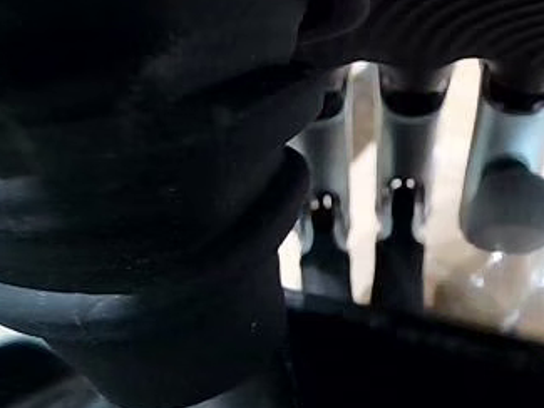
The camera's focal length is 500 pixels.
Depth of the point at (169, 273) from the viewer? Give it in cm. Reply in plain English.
Looking through the camera, the point at (169, 273) is about 6.2 cm away.
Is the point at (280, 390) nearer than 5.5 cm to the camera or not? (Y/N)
N.
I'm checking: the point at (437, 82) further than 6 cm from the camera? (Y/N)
Y.
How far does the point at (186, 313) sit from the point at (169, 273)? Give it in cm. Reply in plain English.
From the point at (169, 273) to the point at (186, 313) it is 0.6 cm.
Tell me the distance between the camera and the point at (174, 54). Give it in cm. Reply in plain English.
The point at (174, 54) sits 5.1 cm from the camera.
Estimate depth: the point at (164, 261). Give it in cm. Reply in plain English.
The camera is separated from the point at (164, 261) by 6.2 cm.
